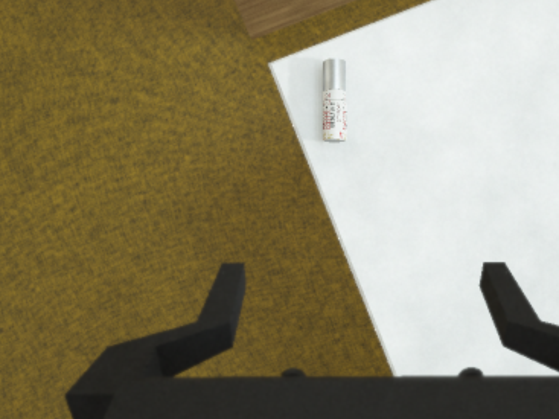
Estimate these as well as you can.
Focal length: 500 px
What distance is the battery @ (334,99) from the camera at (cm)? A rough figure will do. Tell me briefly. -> About 30 cm from the camera.
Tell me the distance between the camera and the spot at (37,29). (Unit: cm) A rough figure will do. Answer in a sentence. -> Its depth is about 111 cm.
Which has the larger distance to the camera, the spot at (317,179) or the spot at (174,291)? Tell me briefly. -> The spot at (174,291), I'd say.
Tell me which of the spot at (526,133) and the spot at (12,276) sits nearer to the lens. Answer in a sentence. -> The spot at (526,133) is closest.
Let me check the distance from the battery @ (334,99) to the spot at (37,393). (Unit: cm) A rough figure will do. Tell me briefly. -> Straight line: 105 cm.
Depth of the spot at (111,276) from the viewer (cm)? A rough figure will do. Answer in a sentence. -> Its depth is about 110 cm.
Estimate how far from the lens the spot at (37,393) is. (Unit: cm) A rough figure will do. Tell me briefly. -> Somewhere near 111 cm.
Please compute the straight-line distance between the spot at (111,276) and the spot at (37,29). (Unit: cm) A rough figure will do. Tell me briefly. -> Around 55 cm.
